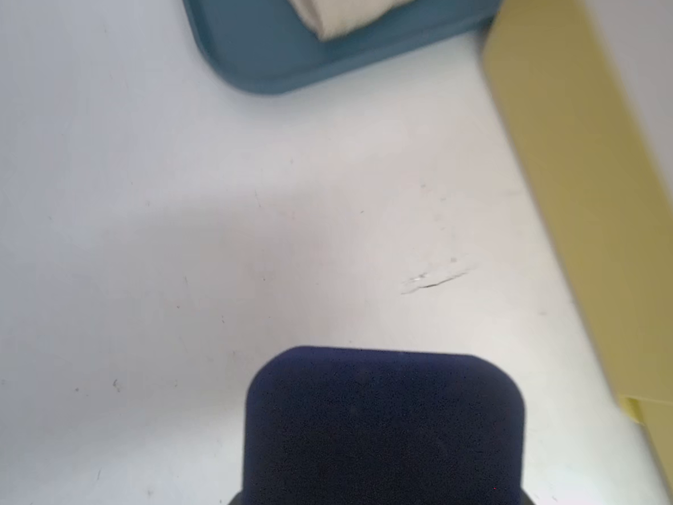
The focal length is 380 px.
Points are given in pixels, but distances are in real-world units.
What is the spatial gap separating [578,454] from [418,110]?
0.585 ft

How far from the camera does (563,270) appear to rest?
0.19 metres

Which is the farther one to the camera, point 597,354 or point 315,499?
point 597,354

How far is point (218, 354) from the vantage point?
18.6 cm

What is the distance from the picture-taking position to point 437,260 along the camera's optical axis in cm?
18.9

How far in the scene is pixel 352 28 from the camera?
19.4cm

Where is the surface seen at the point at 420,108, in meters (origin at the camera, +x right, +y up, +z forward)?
(0.046, 0.070, 0.205)

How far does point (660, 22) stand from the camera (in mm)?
110

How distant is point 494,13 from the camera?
0.645ft

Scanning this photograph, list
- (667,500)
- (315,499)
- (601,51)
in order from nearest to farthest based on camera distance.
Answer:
(315,499) < (601,51) < (667,500)

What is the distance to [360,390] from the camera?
7.3 cm

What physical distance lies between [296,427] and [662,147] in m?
0.14

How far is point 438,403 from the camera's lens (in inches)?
2.87

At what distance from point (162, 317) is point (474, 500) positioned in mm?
165

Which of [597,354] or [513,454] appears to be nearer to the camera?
[513,454]

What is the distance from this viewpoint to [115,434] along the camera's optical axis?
0.593 feet

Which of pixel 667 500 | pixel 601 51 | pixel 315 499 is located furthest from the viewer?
pixel 667 500

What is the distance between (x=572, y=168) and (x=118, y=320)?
0.22m

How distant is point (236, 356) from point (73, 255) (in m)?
0.10

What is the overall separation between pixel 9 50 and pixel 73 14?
3.7 cm

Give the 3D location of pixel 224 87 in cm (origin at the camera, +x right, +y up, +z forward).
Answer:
(-5.7, 8.0, 21.2)

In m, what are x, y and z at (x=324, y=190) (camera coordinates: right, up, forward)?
(-0.005, 0.028, 0.199)

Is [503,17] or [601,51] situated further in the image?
[503,17]
